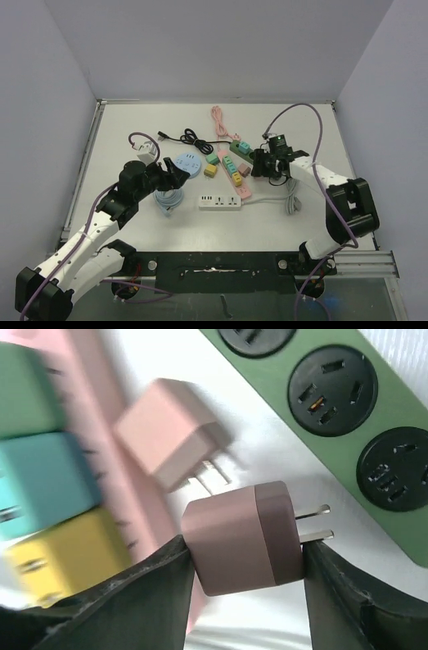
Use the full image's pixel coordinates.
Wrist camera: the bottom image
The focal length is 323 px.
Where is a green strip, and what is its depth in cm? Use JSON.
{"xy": [388, 407], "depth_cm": 13.2}
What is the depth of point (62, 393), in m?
0.161
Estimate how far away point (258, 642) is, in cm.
21.8
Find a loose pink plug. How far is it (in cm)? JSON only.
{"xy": [163, 431], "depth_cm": 15.8}
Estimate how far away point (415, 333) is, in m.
0.144
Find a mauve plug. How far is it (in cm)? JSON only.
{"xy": [232, 534], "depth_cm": 12.4}
